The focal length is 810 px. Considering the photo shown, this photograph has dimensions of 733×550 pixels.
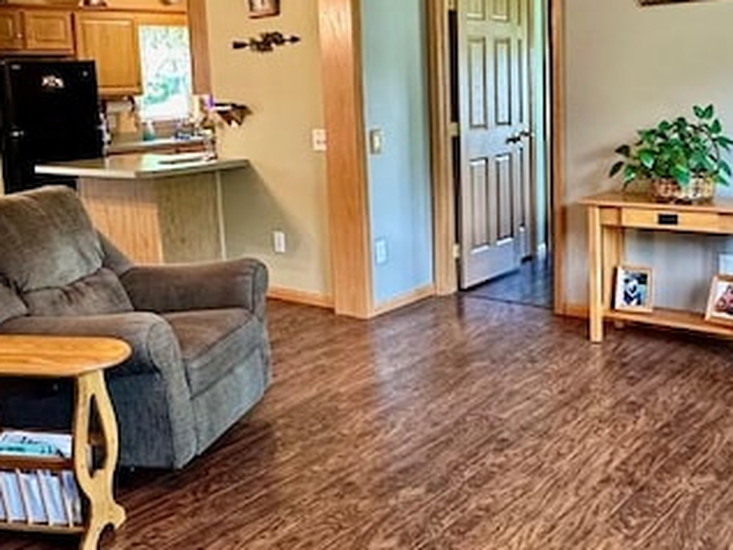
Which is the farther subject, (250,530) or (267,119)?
(267,119)

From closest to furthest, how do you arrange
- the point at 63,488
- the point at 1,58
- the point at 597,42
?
the point at 63,488 < the point at 597,42 < the point at 1,58

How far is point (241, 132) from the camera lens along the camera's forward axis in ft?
17.0

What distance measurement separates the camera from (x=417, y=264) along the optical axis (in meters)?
5.06

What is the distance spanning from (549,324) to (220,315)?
2.05m

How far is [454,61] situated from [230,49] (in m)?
1.43

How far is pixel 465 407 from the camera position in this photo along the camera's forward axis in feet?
11.1

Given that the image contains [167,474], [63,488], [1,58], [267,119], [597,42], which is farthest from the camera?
[1,58]

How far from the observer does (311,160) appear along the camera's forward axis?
16.0 ft

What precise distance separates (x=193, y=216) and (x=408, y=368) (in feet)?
6.37

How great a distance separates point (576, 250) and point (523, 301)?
543 millimetres

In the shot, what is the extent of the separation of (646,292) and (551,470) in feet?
5.35

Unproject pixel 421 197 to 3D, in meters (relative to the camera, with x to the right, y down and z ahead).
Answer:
(0.35, -0.49, 5.02)

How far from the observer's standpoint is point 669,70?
4.01 meters

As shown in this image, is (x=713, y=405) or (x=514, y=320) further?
(x=514, y=320)

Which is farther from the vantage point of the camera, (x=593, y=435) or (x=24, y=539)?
(x=593, y=435)

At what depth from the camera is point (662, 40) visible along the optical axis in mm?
3996

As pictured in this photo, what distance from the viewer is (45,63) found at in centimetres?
640

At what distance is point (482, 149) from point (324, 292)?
136cm

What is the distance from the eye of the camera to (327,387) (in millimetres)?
3675

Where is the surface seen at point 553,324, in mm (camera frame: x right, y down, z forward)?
(1020, 259, 4459)

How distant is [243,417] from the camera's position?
10.9 ft

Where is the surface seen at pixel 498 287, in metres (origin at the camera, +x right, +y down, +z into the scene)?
(0.86, 0.07, 5.29)
